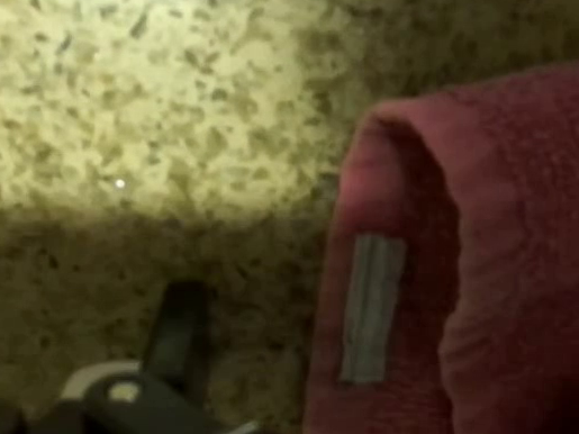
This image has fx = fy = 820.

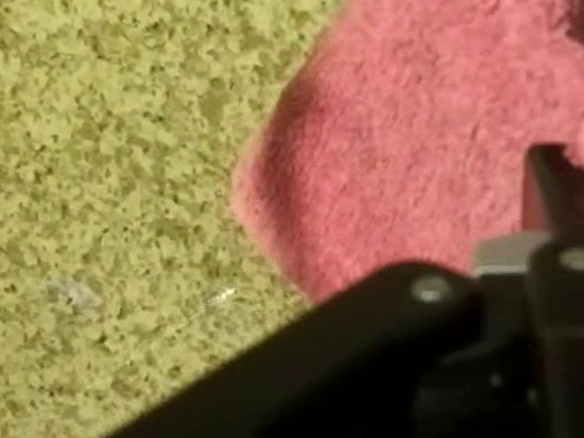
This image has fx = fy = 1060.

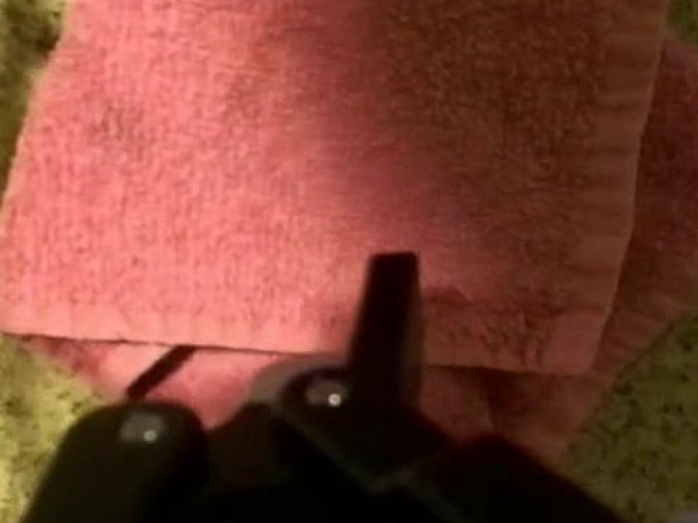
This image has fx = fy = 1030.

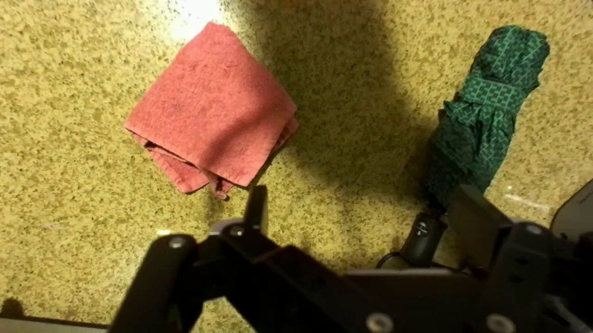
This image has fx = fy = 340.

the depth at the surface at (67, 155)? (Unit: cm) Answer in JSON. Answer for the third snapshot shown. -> {"result_cm": 21.4}
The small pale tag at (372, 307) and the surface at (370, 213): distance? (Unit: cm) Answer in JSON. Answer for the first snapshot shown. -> {"result_cm": 1.8}
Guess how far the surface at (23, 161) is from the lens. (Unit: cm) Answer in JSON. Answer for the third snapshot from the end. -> {"result_cm": 36.5}
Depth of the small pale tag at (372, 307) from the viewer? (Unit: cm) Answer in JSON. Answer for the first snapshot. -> {"result_cm": 15.4}
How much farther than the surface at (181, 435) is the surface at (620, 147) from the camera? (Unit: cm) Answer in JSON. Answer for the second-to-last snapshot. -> {"result_cm": 9.3}
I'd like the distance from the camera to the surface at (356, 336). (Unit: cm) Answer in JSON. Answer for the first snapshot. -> {"result_cm": 15.5}
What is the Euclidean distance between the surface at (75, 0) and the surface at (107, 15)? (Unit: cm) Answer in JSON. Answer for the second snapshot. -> {"result_cm": 1.2}
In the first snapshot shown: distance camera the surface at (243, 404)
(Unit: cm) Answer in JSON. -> {"result_cm": 15.9}
